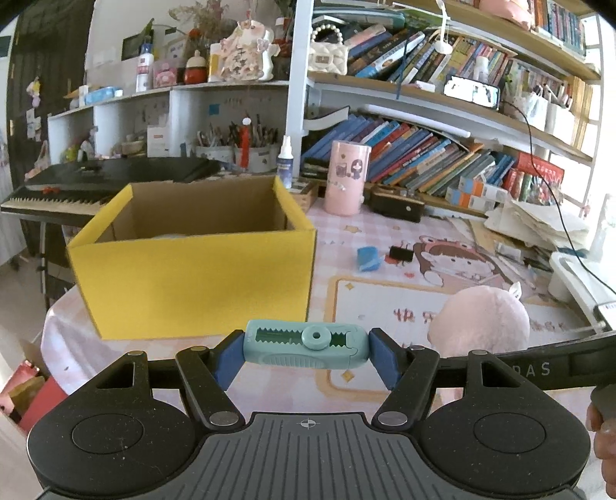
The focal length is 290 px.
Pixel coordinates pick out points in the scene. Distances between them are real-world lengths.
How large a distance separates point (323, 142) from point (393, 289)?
52.7cm

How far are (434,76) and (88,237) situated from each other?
840mm

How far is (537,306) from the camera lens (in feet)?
1.28

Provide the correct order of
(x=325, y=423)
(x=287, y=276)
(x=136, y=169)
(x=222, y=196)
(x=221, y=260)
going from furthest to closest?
(x=136, y=169), (x=222, y=196), (x=287, y=276), (x=221, y=260), (x=325, y=423)

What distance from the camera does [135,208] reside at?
15.12 inches

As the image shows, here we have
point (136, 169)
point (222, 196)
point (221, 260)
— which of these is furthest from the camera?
point (136, 169)

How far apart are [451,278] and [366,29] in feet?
2.15

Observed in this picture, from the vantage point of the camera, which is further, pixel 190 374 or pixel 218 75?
pixel 218 75

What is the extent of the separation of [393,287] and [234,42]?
0.71 m

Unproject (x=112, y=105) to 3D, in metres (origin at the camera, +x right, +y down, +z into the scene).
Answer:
(-0.794, -0.643, 0.820)

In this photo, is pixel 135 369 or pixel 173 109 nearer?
pixel 135 369

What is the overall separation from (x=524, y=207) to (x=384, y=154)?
420mm

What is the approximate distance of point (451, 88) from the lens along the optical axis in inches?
23.20

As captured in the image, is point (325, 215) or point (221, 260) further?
point (325, 215)

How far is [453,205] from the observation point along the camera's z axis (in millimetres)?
719

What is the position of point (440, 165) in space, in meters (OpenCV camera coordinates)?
(0.375, -0.290, 0.736)

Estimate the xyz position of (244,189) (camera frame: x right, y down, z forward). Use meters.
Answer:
(-0.101, -0.117, 0.422)

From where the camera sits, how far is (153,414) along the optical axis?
5.6 cm

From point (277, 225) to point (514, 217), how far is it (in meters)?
0.64

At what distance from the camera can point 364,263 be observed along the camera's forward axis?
43.8 cm

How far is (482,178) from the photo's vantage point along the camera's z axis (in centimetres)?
72.1

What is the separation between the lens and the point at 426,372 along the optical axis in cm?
8.0

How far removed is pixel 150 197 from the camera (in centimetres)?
38.5
